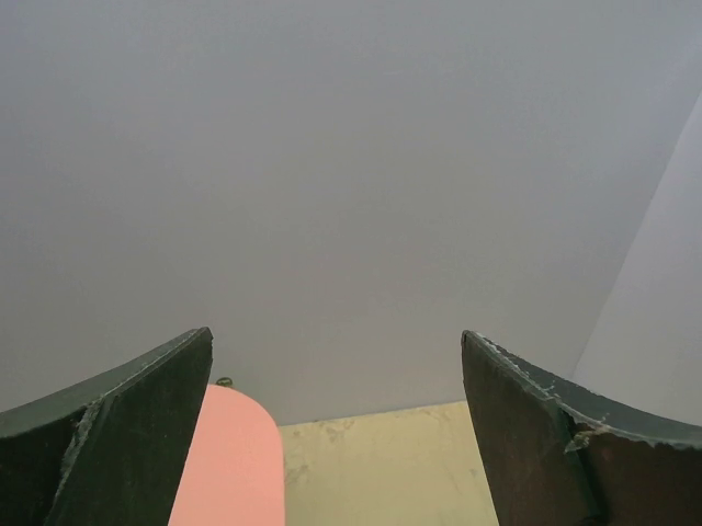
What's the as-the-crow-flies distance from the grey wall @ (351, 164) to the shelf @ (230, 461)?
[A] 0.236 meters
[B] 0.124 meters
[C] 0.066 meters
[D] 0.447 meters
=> [D]
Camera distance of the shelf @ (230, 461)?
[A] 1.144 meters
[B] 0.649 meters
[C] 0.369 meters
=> [C]
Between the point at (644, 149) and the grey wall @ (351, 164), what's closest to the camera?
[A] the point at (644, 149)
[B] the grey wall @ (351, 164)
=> [B]
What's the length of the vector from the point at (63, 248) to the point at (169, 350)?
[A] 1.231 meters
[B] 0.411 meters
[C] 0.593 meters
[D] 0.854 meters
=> [C]
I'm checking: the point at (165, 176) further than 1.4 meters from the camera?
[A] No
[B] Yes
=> [A]
